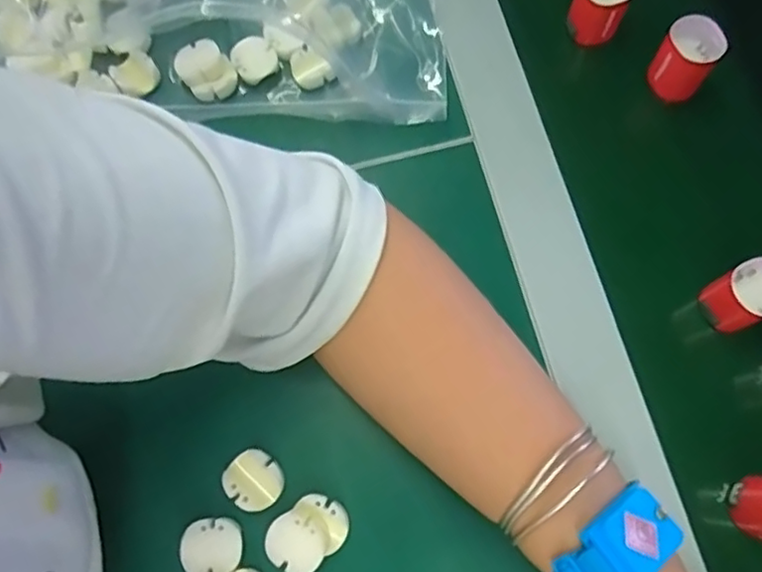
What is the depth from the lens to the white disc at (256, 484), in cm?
29.8
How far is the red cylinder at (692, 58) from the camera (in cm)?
34.8
